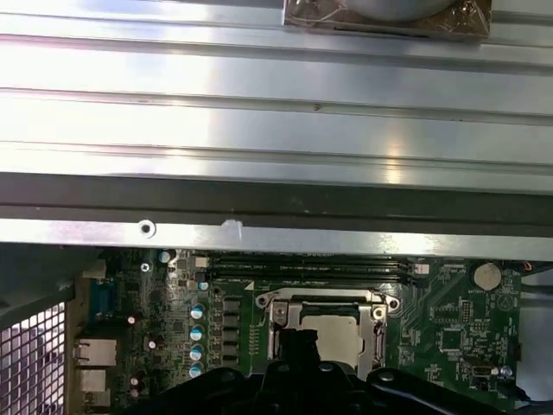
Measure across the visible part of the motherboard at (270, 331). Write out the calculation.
Real size ≈ 30.3 cm
Endpoints: (84, 331), (518, 331)
Size in the image = 518 - 84 = 434 px
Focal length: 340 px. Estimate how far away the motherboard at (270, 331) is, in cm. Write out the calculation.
Depth = focal length * real size / size in the image = 340 * 30.3 / 434 = 23.7 cm
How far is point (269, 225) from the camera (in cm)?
9.2
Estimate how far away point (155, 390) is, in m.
0.24
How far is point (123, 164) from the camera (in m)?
0.27
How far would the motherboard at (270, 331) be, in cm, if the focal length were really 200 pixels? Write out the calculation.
Depth = focal length * real size / size in the image = 200 * 30.3 / 434 = 14.0 cm
